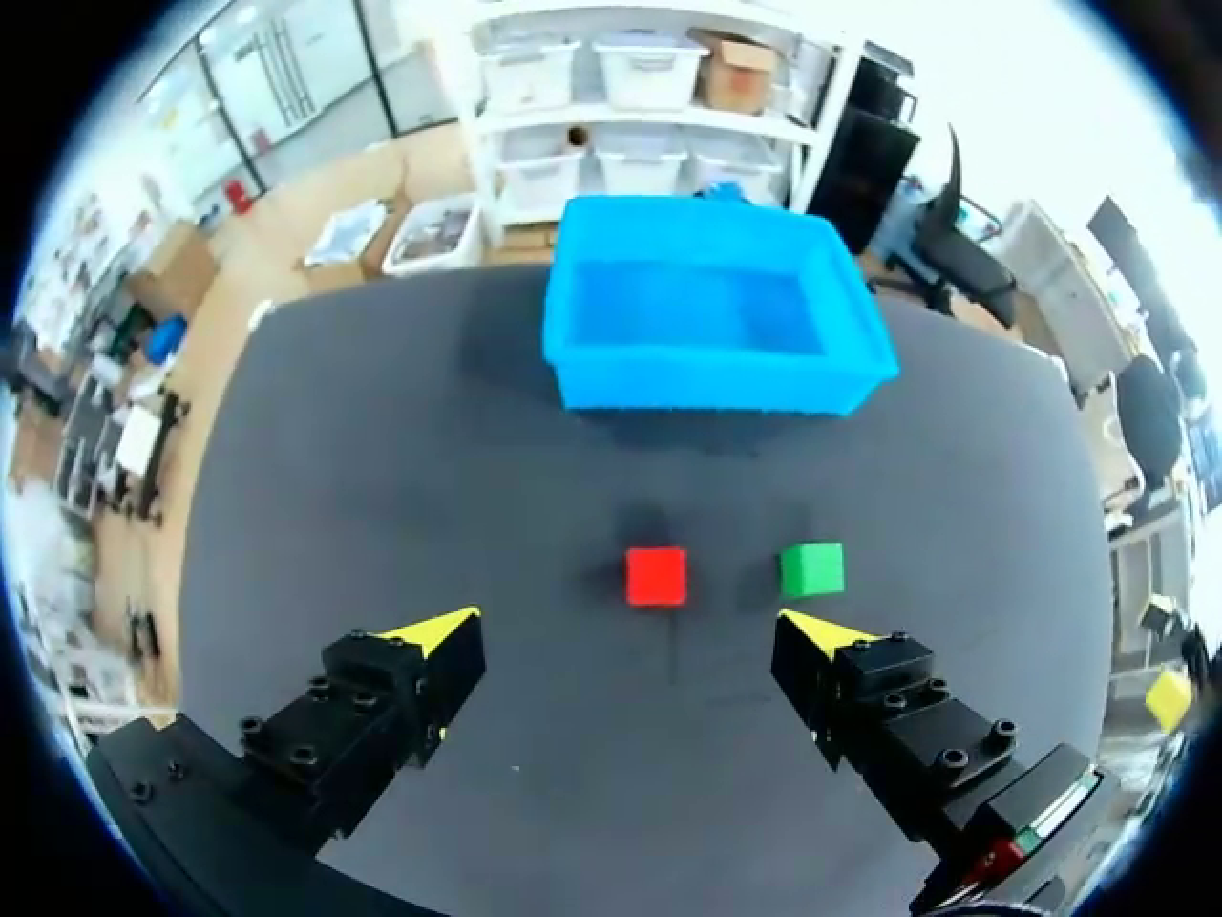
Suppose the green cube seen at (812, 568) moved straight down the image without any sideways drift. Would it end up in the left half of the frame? no
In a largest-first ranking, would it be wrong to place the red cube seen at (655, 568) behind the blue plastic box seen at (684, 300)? no
